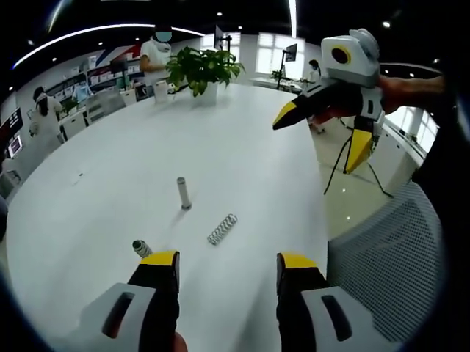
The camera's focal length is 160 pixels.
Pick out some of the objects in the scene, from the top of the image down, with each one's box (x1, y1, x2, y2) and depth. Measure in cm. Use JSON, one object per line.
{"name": "green potted plant", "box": [166, 47, 245, 103], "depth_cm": 56.4}
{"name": "green potted plant", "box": [270, 70, 282, 81], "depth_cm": 305.3}
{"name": "white cabinet", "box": [120, 89, 137, 106], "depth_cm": 221.8}
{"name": "silver metal cylinder", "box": [177, 177, 192, 210], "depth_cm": 23.4}
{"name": "metal spring", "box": [207, 213, 238, 246], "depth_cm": 20.5}
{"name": "metal spring", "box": [132, 240, 153, 258], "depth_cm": 12.8}

